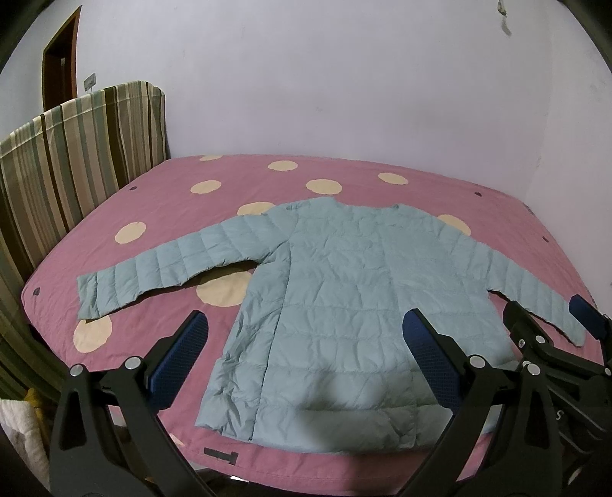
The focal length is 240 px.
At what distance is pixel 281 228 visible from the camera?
489 mm

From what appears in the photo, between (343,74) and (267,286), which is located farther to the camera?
(343,74)

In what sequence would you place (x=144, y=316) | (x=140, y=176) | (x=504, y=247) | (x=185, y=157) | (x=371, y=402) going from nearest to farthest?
(x=371, y=402) → (x=144, y=316) → (x=504, y=247) → (x=140, y=176) → (x=185, y=157)

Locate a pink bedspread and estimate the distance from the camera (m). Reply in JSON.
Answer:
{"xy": [153, 199], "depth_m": 0.652}

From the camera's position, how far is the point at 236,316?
33.3cm

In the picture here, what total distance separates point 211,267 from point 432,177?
34.18 inches

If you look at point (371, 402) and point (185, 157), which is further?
point (185, 157)

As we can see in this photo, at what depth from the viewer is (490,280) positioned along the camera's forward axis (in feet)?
1.237

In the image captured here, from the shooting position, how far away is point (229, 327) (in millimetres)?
317

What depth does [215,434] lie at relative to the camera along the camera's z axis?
19.2 cm

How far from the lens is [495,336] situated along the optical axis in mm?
273

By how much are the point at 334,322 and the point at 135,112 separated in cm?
112.9

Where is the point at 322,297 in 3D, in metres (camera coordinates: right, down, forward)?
(0.025, 0.074, 0.345)

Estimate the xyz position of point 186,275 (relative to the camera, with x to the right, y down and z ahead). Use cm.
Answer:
(-20.9, 4.8, 37.3)

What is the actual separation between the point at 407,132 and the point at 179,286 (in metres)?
0.924

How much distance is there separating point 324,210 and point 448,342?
494mm

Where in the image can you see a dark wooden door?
(61, 57)

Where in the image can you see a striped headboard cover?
(77, 153)

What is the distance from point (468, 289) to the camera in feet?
1.181

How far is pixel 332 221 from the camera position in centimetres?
52.2
